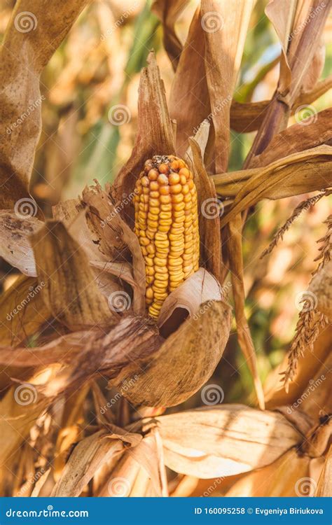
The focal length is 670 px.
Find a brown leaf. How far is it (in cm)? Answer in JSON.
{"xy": [239, 304], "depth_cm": 57.9}
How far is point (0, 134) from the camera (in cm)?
51.9
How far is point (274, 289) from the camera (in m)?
0.631
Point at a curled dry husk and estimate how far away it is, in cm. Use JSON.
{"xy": [224, 439], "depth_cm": 57.6}
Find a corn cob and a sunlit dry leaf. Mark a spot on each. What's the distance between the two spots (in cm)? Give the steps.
Corn cob: at (166, 227), depth ≈ 47.0 cm
Sunlit dry leaf: at (144, 134), depth ≈ 49.2 cm
Offset across the image ≈ 7.1 cm
Depth offset = 49.2 - 47.0 = 2.2 cm
Total distance = √(offset across the image² + depth offset²) = √(7.1² + 2.2²) = 7.4 cm
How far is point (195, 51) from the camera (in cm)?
55.9
